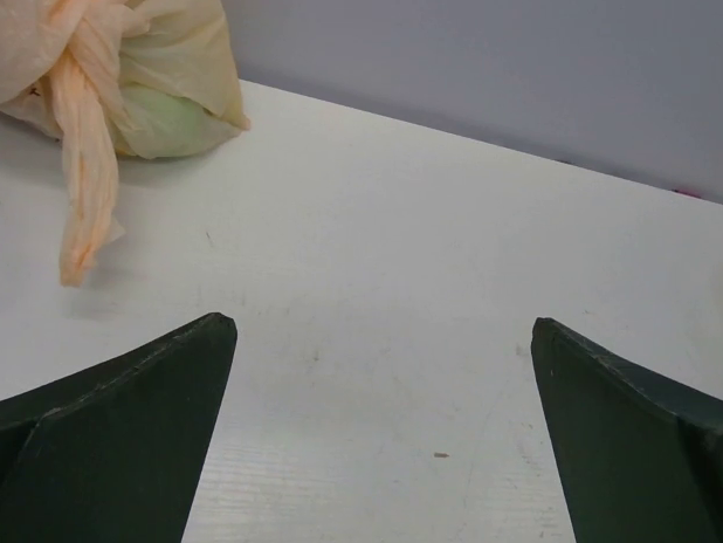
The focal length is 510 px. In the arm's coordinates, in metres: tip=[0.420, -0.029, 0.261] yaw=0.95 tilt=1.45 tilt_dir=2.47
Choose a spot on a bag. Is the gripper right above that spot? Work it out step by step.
Bag: at (95, 57)
Going straight down, the gripper lands at: (261, 471)
Offset right in the image ≈ -0.151 m
Offset up in the image ≈ 0.209 m
Image right, in the arm's axes = (cos(yaw), sin(yaw)) = (cos(0.95), sin(0.95)) = (0.582, 0.813)
Image up, in the arm's axes = (-sin(yaw), cos(yaw)) = (-0.813, 0.582)
Move = offset right × image right + offset up × image up = -0.151 × (0.582, 0.813) + 0.209 × (-0.813, 0.582) = (-0.258, -0.001) m
Target = tip + move = (0.420, -0.029) + (-0.258, -0.001) = (0.162, -0.030) m
Length of the move = √((-0.258)² + (-0.001)²) = 0.258 m
Lined up (within 0.02 m)? 0.258 ≥ 0.02, so no
